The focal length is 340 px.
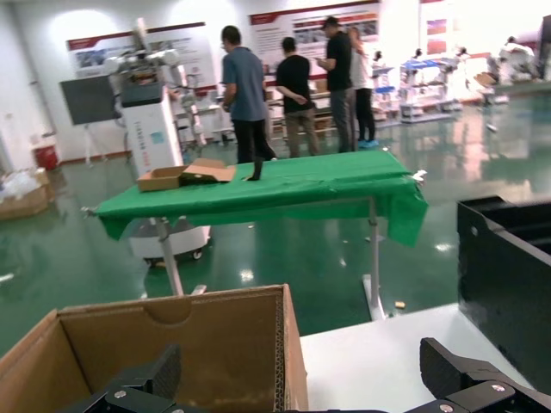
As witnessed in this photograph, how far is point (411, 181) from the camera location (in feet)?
3.584

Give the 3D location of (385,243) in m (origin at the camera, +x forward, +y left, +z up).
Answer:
(2.258, -0.744, -0.255)

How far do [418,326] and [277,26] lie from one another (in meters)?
7.154

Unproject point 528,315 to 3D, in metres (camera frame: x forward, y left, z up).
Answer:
(0.362, -0.275, -0.120)

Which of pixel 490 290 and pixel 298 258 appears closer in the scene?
pixel 490 290

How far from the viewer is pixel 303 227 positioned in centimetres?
268.8

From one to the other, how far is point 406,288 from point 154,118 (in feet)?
6.017

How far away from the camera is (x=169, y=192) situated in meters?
1.384

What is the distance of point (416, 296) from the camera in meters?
1.686

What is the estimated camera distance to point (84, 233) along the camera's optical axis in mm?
3212

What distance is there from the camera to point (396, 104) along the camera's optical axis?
6.455 metres

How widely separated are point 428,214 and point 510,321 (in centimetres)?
242.2

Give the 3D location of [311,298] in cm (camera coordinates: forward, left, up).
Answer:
(180.8, -19.9, -49.9)

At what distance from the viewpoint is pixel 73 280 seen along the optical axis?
7.700 feet

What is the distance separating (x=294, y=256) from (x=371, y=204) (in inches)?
38.40

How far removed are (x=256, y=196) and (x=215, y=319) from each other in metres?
0.834

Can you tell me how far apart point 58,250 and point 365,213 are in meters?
2.668

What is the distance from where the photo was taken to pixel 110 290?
215.3 centimetres

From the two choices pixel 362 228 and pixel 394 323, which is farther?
pixel 362 228

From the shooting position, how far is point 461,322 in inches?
18.45

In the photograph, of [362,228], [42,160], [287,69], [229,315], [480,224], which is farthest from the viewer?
[42,160]

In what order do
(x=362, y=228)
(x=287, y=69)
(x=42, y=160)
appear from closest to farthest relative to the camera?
1. (x=362, y=228)
2. (x=287, y=69)
3. (x=42, y=160)
